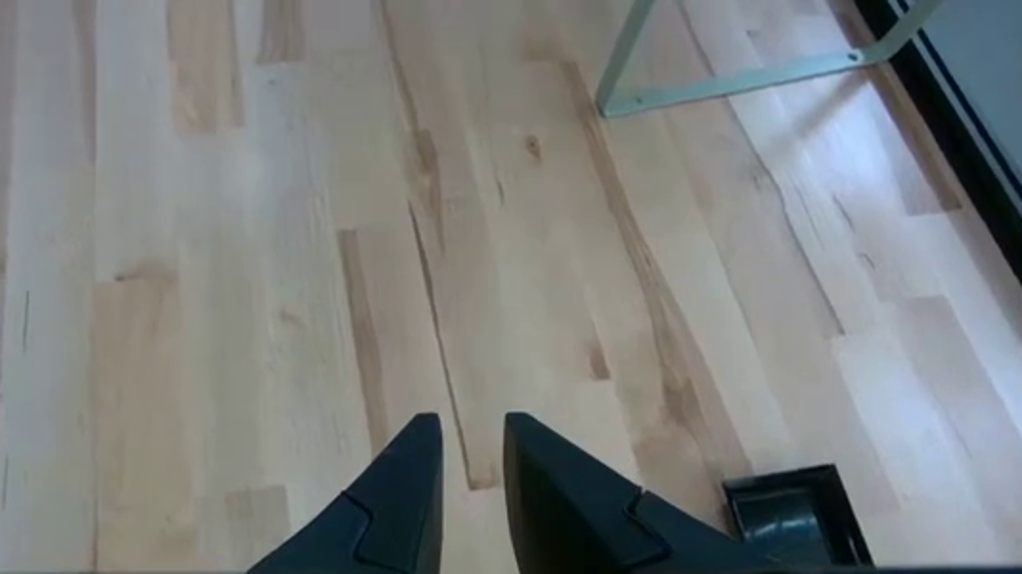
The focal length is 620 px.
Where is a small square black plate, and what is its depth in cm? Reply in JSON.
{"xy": [789, 507], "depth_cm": 30.4}
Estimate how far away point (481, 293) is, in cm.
34.5
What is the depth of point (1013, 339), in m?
0.359
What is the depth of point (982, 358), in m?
0.353
